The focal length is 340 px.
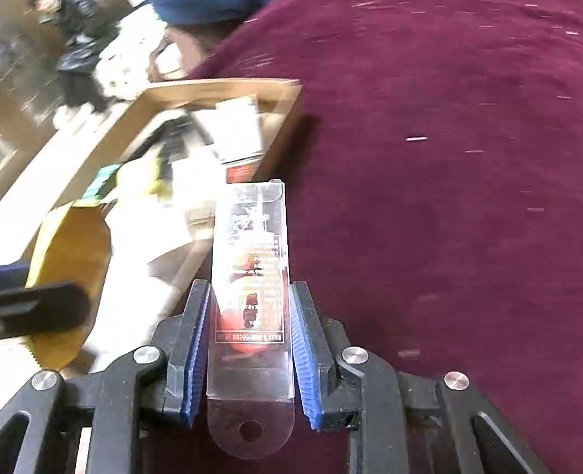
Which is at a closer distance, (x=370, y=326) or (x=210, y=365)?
(x=210, y=365)

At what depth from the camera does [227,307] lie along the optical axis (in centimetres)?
11.8

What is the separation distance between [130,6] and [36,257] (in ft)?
11.397

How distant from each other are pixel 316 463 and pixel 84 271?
15.6cm

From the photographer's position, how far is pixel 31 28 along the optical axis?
1.845 meters

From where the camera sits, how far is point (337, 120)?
0.294m

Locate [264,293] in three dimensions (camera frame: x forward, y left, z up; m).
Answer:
(0.123, 0.009, -0.020)

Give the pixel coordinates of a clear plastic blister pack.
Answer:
(252, 281)

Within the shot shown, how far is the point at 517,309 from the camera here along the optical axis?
0.562 ft

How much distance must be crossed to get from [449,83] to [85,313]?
1.104ft

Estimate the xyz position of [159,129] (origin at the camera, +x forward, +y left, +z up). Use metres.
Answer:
(0.322, 0.135, 0.110)

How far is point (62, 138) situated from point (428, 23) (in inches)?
112.87

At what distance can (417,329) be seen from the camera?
187 millimetres

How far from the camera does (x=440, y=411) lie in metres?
0.070

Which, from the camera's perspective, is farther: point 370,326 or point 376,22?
point 376,22

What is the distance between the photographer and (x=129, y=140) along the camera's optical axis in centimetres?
35.9

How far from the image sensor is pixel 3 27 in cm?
163.5

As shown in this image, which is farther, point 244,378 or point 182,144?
point 182,144
